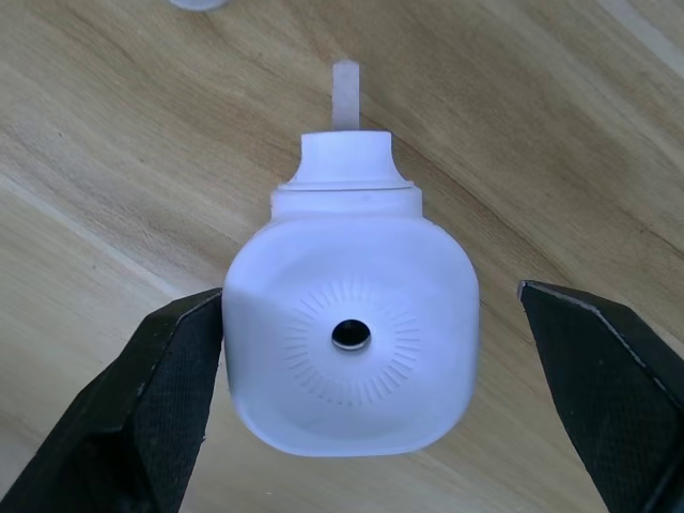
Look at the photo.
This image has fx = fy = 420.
In camera coordinates, the desk located at 557,138 has a depth of 11.8 centimeters.
The unplugged mosquito repellent heater located at 352,336 appears at a camera distance of 9.0 centimeters.
The Euclidean distance from the unplugged mosquito repellent heater located at 352,336 to the desk located at 557,138 measures 8.2 centimeters.
Measured in 3D, the distance from the spot at pixel 181,490 to the spot at pixel 5,286 is 9.1 centimeters.
Along the camera's viewing axis, the spot at pixel 274,488 is 14.0 centimeters out.
The spot at pixel 181,490 is at a depth of 7.2 centimeters.
Measured point to point, the spot at pixel 307,439 and the spot at pixel 228,190 are 6.9 centimeters apart.
